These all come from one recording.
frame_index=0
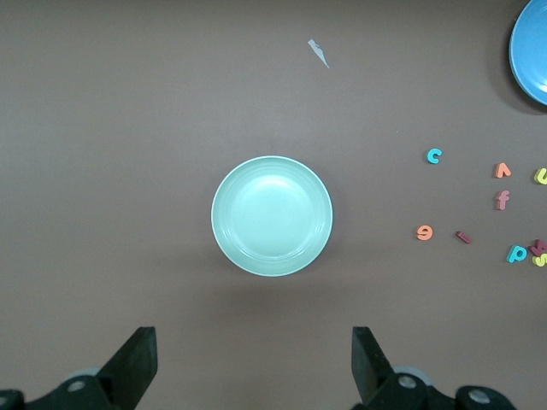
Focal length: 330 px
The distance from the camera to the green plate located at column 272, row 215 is 22 inches.
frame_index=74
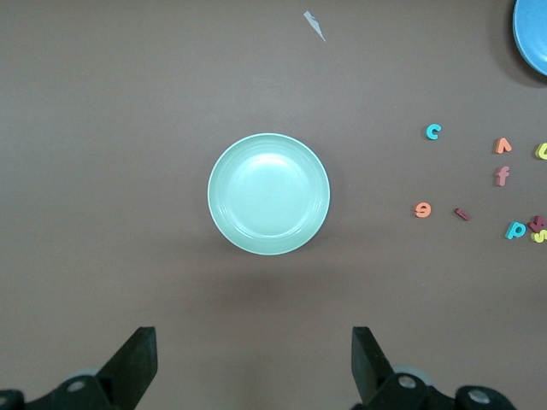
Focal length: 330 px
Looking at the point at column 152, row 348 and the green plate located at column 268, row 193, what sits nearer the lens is the point at column 152, row 348.
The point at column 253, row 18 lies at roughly 21 inches from the camera.
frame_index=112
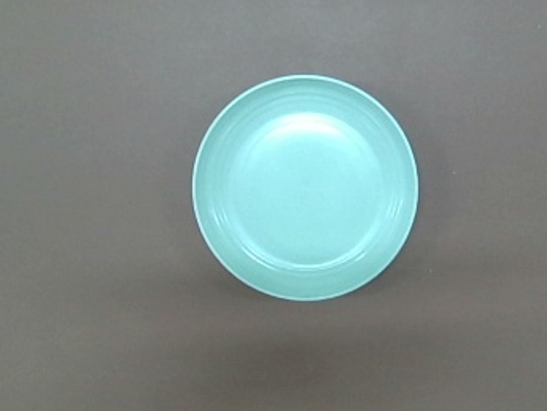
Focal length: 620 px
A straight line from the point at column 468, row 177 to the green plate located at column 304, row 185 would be 6 inches long.
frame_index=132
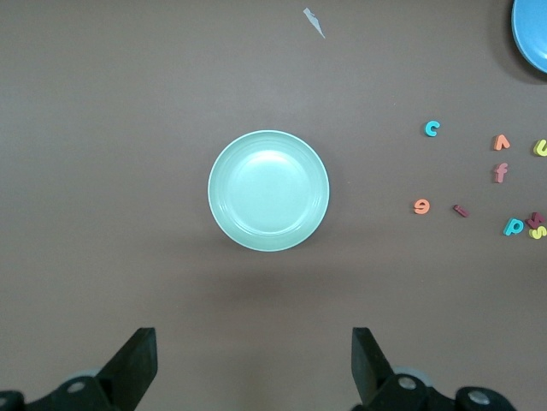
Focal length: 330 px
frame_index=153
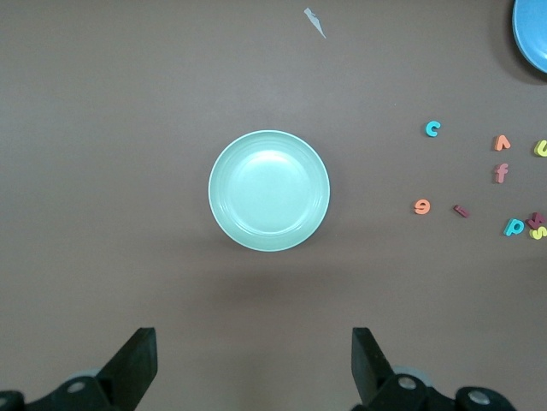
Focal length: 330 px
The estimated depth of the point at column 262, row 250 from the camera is 22 inches.
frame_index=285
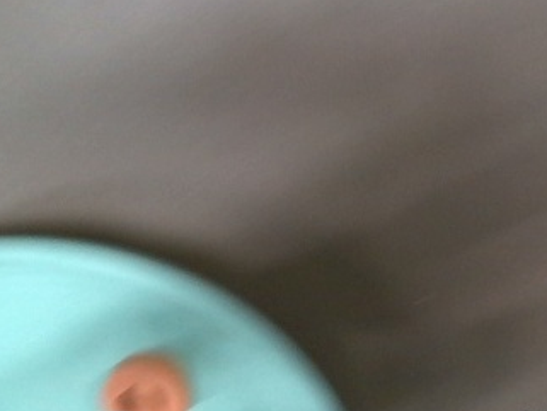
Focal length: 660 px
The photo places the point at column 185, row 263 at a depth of 9 inches.
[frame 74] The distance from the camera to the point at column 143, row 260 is 23 inches.
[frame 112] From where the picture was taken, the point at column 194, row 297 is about 23 inches away.
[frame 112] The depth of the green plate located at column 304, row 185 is 22 inches.
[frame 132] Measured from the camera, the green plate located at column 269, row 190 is 22 inches away.
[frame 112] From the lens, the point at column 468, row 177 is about 22 inches away.
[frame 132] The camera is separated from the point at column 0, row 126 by 21 inches.
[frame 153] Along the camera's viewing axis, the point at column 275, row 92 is 21 inches out.
